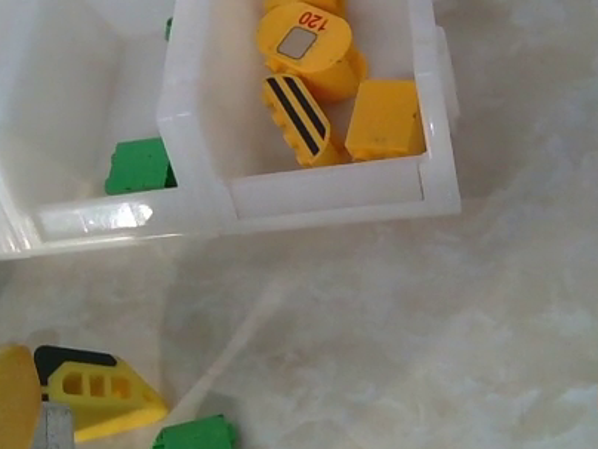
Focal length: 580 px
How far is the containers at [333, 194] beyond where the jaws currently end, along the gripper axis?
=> 0.165 metres
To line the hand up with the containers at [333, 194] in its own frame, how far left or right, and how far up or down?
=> right by 0.007 metres and down by 0.061 metres
